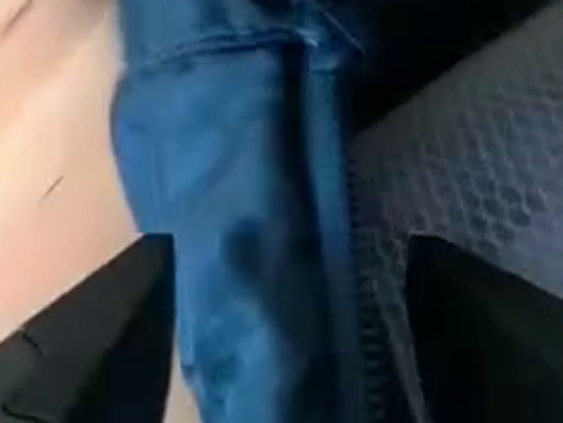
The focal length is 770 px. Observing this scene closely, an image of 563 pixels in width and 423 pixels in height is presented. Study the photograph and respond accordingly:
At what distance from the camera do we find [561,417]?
7.2 centimetres

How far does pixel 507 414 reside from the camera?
82 millimetres

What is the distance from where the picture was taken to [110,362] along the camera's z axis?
69 mm

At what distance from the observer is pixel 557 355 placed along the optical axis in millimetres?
74

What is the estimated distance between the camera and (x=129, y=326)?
76 mm

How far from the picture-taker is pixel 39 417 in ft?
0.190

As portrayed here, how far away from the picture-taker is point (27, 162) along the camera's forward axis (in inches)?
7.44

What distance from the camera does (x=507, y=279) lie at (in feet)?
0.306

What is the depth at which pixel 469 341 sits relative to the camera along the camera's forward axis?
0.089m
